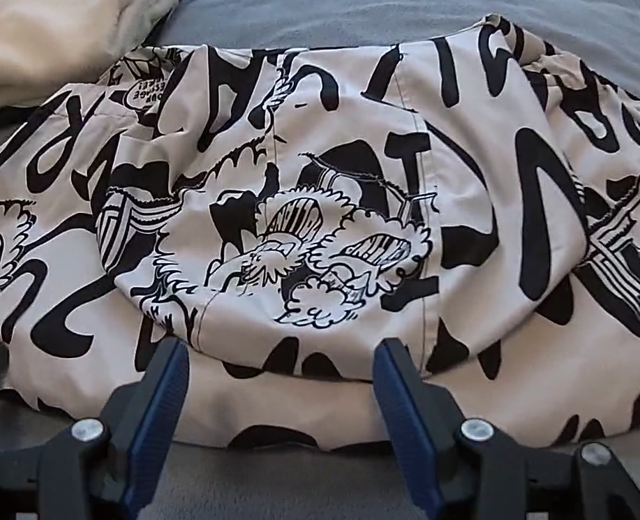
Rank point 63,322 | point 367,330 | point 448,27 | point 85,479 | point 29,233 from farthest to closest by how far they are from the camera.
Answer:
point 448,27, point 29,233, point 63,322, point 367,330, point 85,479

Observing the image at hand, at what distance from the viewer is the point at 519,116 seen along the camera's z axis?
0.687 feet

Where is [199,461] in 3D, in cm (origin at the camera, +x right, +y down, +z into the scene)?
(-5.1, 9.1, 17.0)

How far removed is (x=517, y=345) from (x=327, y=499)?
0.103 meters

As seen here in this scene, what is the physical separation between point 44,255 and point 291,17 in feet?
1.041

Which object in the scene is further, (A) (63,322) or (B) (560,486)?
(A) (63,322)

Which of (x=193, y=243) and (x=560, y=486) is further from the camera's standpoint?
(x=193, y=243)

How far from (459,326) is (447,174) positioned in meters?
0.078

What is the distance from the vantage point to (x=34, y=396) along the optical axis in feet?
0.572

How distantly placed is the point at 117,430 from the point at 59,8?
46.5 centimetres

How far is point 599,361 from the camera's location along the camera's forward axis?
0.162m

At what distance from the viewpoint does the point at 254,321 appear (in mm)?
161

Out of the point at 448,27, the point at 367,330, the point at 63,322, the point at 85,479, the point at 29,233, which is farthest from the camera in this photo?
the point at 448,27

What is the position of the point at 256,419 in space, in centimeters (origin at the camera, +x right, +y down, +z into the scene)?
(-2.4, 6.3, 15.8)

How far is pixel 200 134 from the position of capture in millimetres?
250

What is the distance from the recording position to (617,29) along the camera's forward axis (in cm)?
34.3

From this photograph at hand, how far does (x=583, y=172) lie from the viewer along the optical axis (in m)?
0.231

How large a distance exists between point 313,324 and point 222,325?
0.035 metres

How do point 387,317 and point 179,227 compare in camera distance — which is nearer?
point 387,317

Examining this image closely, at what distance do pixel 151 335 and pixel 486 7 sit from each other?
1.425 ft

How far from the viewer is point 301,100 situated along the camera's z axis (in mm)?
238

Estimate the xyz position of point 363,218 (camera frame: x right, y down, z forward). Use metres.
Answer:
(0.020, -0.019, 0.193)

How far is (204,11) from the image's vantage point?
0.413 metres
